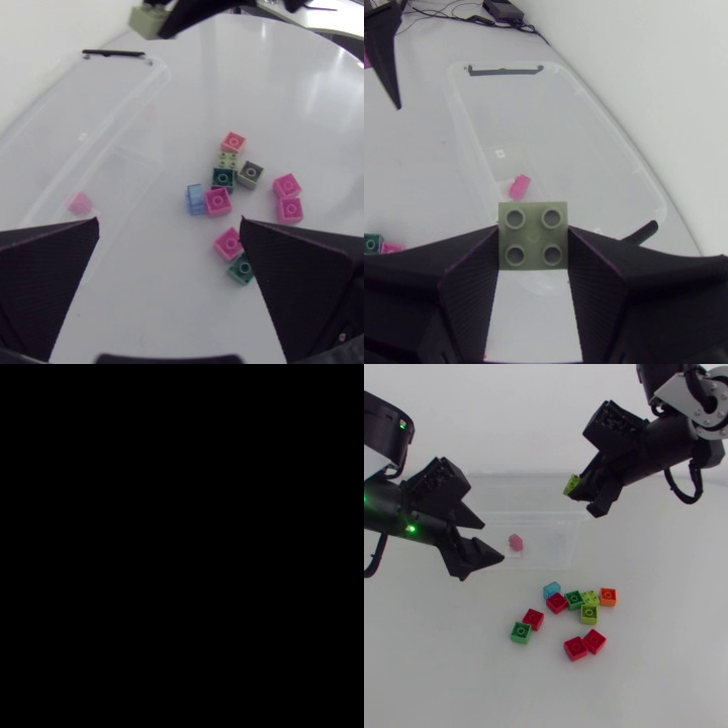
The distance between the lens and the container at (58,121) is 12.0 inches.
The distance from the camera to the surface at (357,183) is 12.4 inches.
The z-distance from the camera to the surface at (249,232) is 4.0 inches.
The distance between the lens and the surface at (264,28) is 25.7 inches.
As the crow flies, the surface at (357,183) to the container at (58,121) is 19.9 inches.
